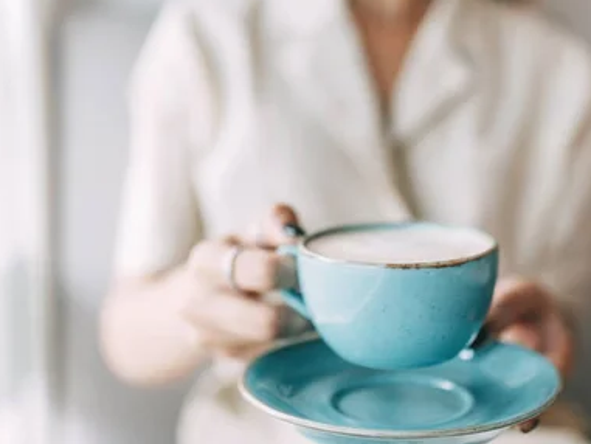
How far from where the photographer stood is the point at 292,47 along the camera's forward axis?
0.81m

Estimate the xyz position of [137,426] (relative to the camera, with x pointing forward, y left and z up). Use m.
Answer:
(0.91, 0.16, -0.20)

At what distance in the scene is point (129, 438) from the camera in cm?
91

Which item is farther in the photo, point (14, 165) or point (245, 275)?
point (14, 165)

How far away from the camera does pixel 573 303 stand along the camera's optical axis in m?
0.87

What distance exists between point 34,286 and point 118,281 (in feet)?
0.60

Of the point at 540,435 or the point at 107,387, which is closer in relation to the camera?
the point at 540,435

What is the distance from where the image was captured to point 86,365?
909 millimetres

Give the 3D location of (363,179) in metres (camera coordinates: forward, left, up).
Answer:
(0.81, -0.06, 0.04)

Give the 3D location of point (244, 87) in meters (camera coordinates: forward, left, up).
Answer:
(0.79, 0.04, 0.12)

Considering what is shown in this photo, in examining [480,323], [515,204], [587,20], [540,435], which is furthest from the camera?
[587,20]

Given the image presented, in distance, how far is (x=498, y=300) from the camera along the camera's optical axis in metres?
0.64

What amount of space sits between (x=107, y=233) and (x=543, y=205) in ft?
1.39

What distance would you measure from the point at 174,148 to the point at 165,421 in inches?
11.3

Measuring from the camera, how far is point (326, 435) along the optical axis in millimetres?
489

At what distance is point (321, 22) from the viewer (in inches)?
31.9

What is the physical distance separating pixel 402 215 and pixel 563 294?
0.61 ft

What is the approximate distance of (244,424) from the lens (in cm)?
74

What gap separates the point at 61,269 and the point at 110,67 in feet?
0.68

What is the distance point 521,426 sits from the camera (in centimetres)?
55

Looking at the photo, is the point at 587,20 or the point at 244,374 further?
the point at 587,20

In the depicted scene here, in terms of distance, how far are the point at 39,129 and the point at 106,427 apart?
0.30 m

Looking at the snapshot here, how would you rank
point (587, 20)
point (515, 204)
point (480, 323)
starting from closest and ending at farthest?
point (480, 323), point (515, 204), point (587, 20)
